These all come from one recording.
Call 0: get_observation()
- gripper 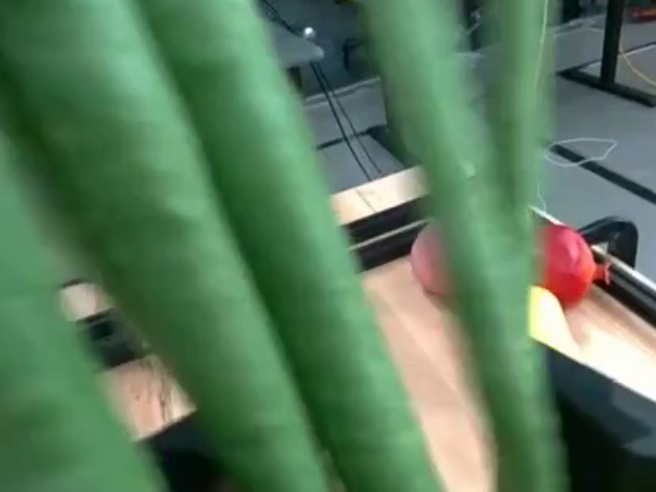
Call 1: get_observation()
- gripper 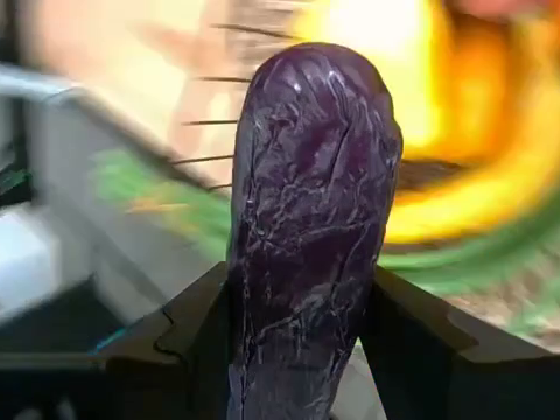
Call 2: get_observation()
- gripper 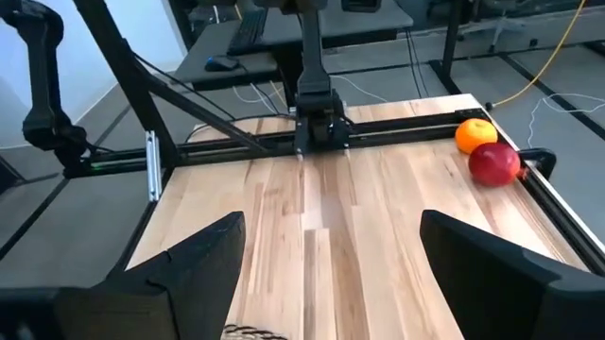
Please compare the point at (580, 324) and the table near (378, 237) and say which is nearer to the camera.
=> The point at (580, 324)
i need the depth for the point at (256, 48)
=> ~105.8 cm
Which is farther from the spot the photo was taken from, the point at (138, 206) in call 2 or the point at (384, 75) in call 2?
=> The point at (384, 75) in call 2
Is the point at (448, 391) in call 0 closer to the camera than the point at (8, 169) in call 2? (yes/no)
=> Yes
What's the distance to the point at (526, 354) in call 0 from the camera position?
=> ~6.8 cm
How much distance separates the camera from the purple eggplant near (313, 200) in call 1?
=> ~7.8 cm
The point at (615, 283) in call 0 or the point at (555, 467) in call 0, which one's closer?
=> The point at (555, 467) in call 0
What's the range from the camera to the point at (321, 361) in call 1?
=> ~9.2 cm
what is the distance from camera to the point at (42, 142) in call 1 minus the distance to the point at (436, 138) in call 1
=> ~43.7 cm
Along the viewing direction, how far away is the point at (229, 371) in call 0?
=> ~5.5 cm
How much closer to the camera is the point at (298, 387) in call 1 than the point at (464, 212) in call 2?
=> 43.9 cm
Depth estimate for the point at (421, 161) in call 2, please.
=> ~64.5 cm
